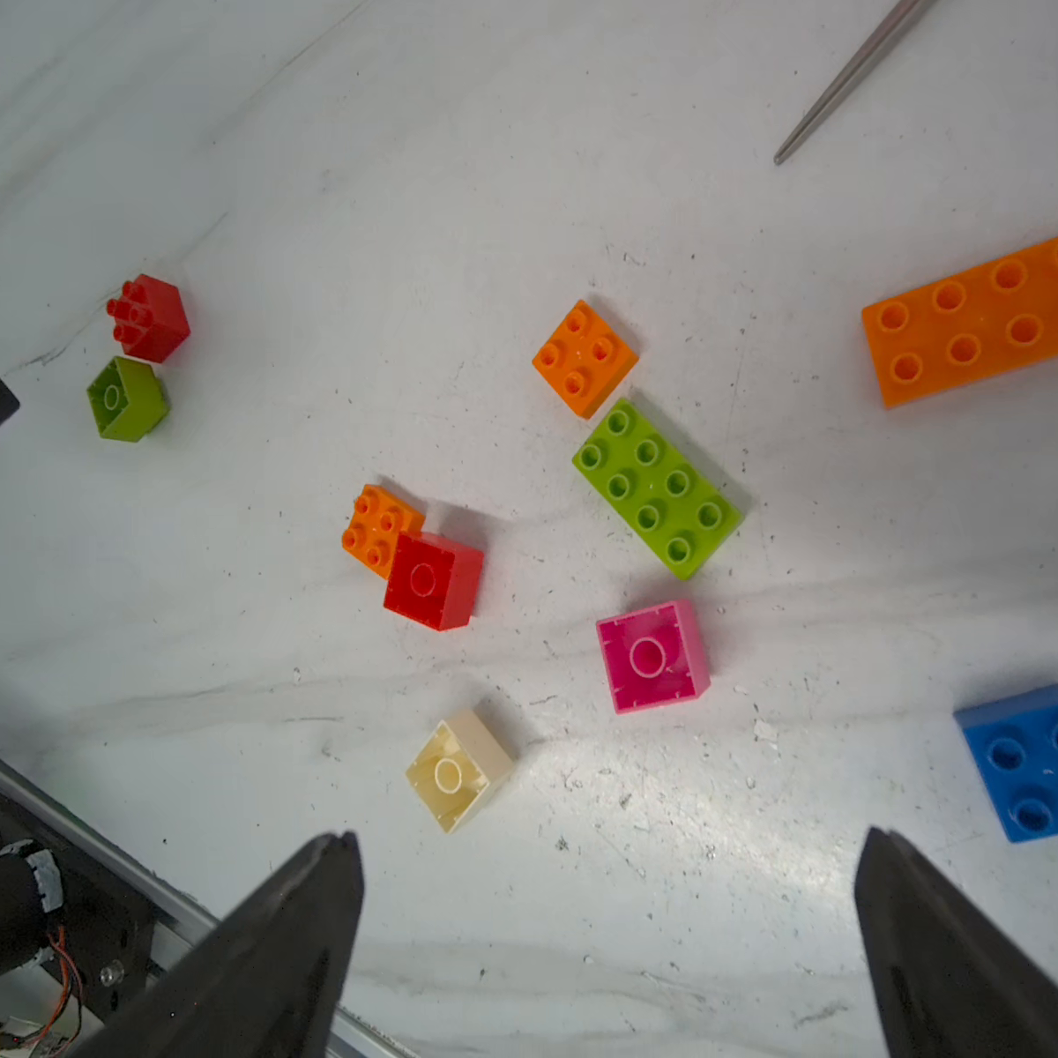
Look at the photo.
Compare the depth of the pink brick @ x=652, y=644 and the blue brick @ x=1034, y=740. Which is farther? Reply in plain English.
When the pink brick @ x=652, y=644 and the blue brick @ x=1034, y=740 are compared by camera distance, the farther is the pink brick.
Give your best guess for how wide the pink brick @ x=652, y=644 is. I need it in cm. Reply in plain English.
The width of the pink brick @ x=652, y=644 is 3.5 cm.
